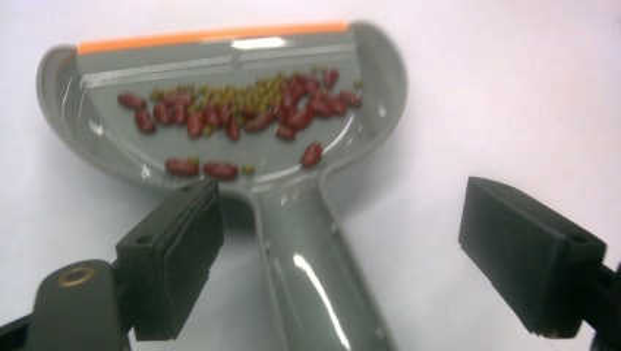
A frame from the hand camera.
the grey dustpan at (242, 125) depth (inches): 7
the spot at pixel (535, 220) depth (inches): 3
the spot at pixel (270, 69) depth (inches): 8
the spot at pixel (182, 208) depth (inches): 3
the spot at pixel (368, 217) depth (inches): 6
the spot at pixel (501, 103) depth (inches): 8
